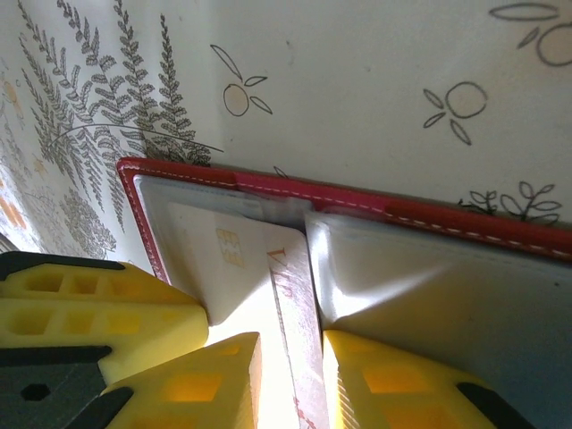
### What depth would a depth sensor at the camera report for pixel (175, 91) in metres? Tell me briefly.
The distance between the lens and pixel (175, 91) is 0.099 metres.

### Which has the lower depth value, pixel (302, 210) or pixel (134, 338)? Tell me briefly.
Comparing pixel (302, 210) and pixel (134, 338), the smaller distance from the camera belongs to pixel (302, 210).

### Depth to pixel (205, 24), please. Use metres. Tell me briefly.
From where the picture was taken, pixel (205, 24) is about 0.081 metres away.

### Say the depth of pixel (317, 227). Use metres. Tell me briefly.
The estimated depth of pixel (317, 227) from the camera is 0.079 metres.

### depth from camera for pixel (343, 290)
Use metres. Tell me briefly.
Looking through the camera, pixel (343, 290) is about 0.082 metres away.

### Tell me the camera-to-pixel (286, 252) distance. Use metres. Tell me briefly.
Pixel (286, 252) is at a depth of 0.089 metres.

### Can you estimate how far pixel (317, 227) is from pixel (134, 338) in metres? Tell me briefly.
Pixel (317, 227) lies at a distance from pixel (134, 338) of about 0.066 metres.

